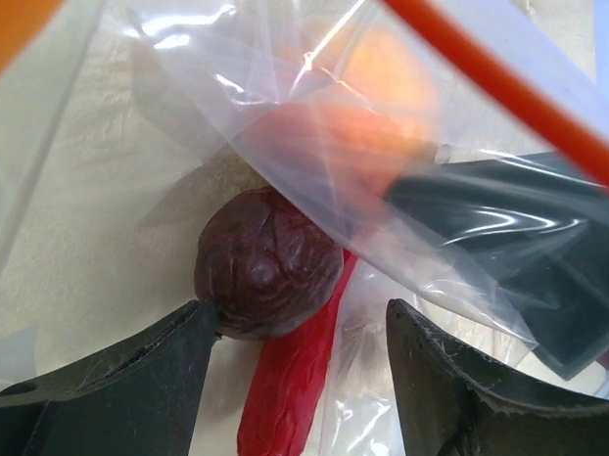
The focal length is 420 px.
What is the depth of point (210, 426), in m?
0.194
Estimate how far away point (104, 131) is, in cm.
15.6
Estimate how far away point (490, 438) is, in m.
0.061
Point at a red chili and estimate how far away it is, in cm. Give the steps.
Pixel: (292, 366)
Opposite edges: (261, 349), (327, 369)
Size in the image = √((327 - 261)² + (369 - 349)²) = 69 px
Physical size ≈ 3.0 cm
Distance = focal length · physical size / size in the image = 420 · 3.0 / 69 = 18.3 cm
